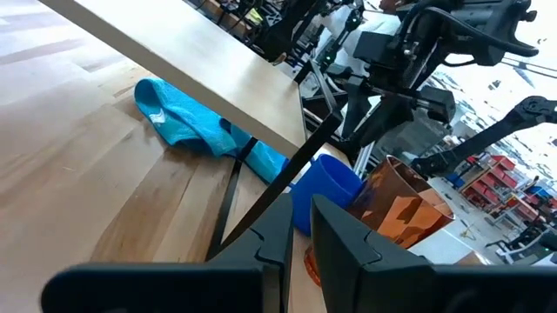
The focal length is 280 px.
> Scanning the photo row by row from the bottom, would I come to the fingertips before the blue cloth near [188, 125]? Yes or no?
Yes.
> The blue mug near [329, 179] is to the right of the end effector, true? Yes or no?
yes
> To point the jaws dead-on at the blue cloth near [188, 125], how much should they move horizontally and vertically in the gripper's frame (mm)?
Move 132 millimeters to the left and 30 millimeters down.
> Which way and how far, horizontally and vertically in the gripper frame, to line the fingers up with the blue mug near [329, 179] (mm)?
In the gripper's frame, pointing the fingers straight at the blue mug near [329, 179] calls for a shift of 52 millimeters to the right and 94 millimeters down.
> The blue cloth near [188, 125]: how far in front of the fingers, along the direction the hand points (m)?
That'd be 0.266 meters.
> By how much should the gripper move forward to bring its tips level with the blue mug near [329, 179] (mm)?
237 millimeters forward.
